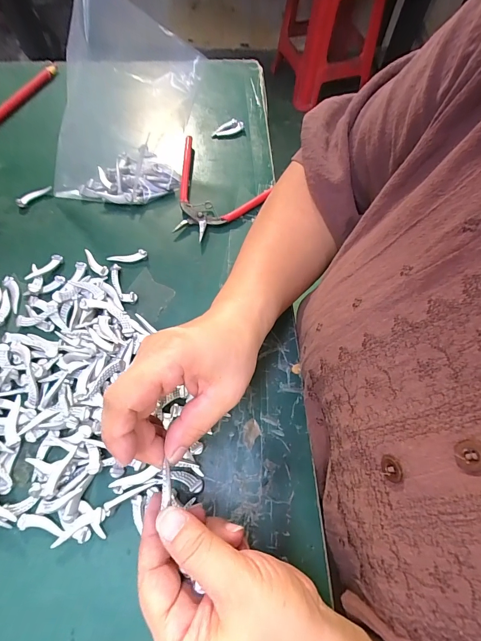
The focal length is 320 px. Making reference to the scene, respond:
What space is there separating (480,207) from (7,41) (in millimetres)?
1929

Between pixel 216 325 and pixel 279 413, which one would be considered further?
pixel 279 413

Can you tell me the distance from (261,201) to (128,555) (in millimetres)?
344

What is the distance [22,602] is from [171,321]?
0.229 meters

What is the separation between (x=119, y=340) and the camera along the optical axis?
280mm

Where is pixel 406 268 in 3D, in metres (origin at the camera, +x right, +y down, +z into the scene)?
(0.090, -0.028, 0.174)

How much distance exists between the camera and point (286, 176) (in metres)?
0.306

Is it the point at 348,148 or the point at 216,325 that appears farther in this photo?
the point at 348,148

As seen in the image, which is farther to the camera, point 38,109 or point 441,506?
point 38,109

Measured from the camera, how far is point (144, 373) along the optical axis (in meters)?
0.174

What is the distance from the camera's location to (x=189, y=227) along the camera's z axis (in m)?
0.350

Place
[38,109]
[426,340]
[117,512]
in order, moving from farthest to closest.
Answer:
[38,109] → [117,512] → [426,340]

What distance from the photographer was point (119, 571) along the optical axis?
8.98 inches

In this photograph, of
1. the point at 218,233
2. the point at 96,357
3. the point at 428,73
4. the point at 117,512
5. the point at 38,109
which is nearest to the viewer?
the point at 428,73

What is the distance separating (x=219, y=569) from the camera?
155 millimetres

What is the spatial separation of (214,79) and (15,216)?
1.055 feet

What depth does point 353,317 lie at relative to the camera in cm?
19.6

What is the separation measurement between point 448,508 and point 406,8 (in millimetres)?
2592

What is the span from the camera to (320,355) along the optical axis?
217 millimetres

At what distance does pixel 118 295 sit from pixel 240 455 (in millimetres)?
183

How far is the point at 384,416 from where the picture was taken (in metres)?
0.170

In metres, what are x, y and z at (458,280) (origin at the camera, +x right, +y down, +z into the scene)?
(0.107, -0.019, 0.156)

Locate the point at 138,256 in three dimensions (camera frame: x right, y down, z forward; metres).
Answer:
(-0.102, -0.065, 0.332)
